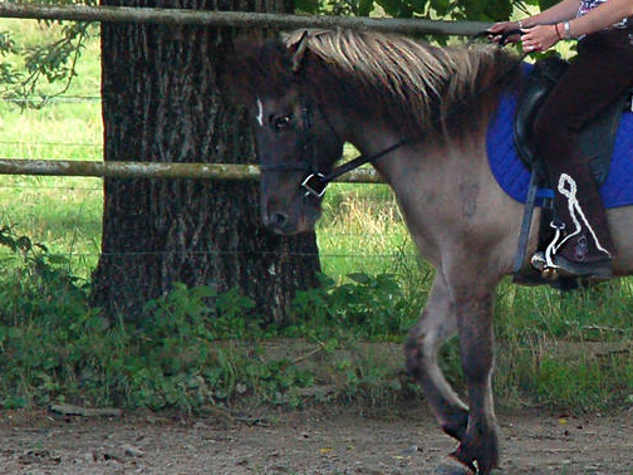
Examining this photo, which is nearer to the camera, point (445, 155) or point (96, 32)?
point (445, 155)

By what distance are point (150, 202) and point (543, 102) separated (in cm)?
315

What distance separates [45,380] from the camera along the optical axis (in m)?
11.1

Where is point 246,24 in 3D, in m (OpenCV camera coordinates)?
(-0.30, -0.93, 11.16)

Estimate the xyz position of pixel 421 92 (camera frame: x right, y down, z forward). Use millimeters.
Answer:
(381, -528, 9290)

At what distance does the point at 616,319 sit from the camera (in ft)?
41.0

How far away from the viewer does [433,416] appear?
1091 cm

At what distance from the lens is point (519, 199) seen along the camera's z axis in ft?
30.6

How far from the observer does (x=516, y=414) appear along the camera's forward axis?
38.1 feet

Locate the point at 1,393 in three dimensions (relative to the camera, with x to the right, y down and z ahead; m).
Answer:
(-1.35, 0.67, 11.02)

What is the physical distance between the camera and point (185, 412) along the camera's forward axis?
11110 mm

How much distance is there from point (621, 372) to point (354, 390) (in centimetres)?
131

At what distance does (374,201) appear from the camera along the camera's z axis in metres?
26.3

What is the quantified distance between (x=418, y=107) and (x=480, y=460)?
1322 mm

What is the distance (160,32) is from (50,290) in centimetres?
132

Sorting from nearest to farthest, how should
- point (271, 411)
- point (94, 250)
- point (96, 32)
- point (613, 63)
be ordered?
point (613, 63)
point (271, 411)
point (94, 250)
point (96, 32)

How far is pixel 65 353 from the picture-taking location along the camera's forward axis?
36.8 feet

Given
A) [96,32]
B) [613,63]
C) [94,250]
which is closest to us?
[613,63]

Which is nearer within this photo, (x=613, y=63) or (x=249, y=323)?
(x=613, y=63)

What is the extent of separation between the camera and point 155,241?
39.3 ft

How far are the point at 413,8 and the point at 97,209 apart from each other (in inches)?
528

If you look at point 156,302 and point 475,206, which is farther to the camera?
point 156,302

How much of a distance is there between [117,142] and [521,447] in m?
2.67
